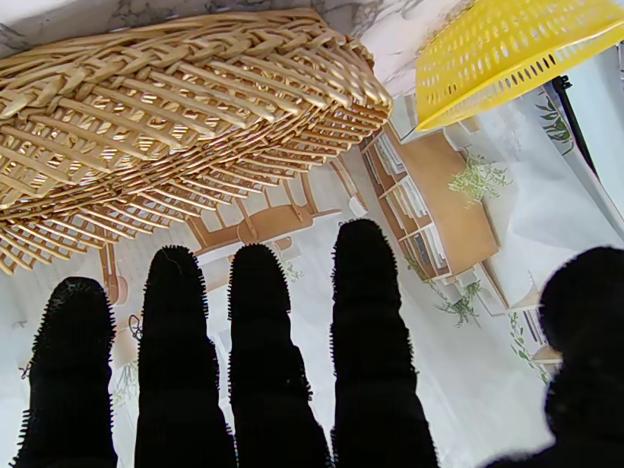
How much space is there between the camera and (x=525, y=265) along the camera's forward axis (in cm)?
112.9

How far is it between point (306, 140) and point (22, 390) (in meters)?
0.52

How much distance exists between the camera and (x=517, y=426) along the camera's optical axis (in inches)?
38.01

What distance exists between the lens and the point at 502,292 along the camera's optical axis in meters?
1.10

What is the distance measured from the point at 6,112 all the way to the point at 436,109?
0.33 m

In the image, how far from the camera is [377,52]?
0.38 metres

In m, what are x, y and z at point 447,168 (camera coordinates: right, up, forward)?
(0.339, 0.166, 1.086)

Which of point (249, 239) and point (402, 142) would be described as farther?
point (402, 142)

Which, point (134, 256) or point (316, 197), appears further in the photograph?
point (316, 197)

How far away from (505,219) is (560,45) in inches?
34.45

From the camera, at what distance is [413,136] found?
1087mm

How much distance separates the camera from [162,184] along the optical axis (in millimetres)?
362

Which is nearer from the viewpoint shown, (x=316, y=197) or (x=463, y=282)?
(x=316, y=197)

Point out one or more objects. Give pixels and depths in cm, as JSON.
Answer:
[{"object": "yellow basket", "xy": [508, 43], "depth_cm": 33.0}, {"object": "wicker basket", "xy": [128, 128], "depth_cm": 16.8}]

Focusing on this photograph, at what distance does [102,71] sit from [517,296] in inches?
45.00

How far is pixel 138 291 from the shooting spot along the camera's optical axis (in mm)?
643

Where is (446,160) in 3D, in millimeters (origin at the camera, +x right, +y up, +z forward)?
(339, 186, 1092)

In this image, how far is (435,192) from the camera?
1.06 metres
